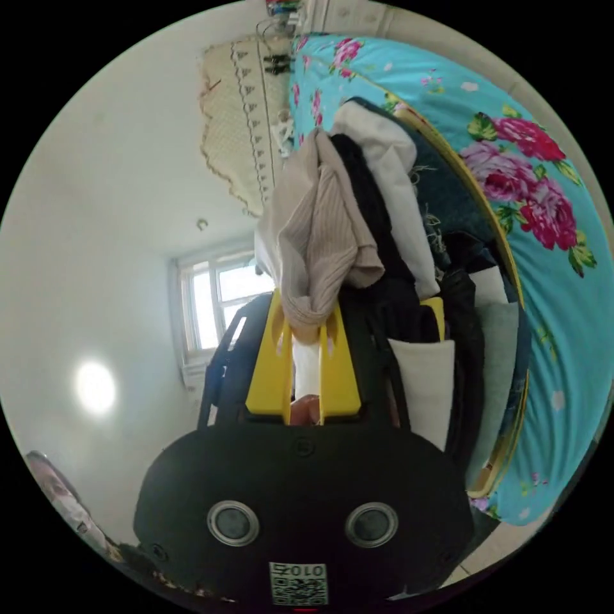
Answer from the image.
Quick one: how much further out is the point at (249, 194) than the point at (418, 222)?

1.88 m

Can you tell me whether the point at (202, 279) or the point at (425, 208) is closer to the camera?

the point at (425, 208)

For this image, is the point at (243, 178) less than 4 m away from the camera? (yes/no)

yes

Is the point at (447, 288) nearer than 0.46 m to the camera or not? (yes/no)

yes

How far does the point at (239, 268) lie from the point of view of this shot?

3.41 m

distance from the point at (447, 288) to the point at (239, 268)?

3.69 m

